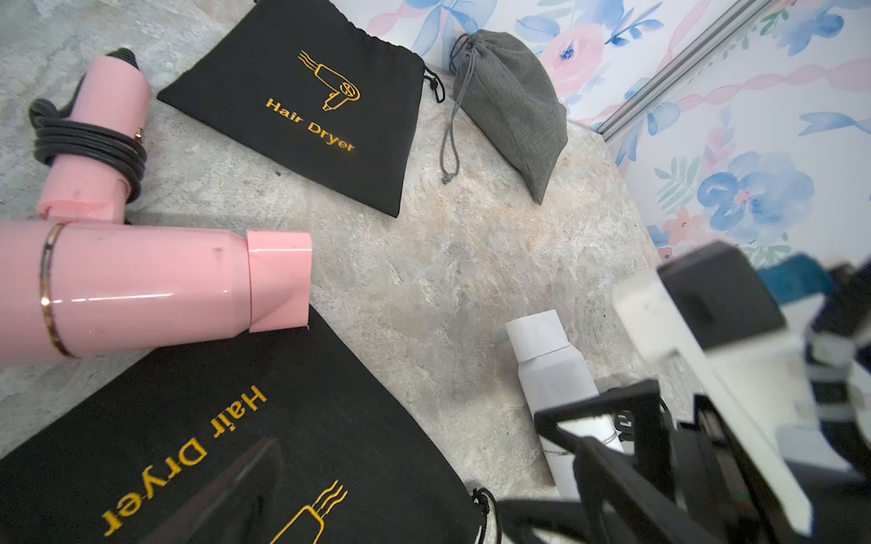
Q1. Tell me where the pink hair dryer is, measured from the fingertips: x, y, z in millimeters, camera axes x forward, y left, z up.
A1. (50, 154, 47)

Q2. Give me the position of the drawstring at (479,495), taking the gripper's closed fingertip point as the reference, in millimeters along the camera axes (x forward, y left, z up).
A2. (155, -41, -118)

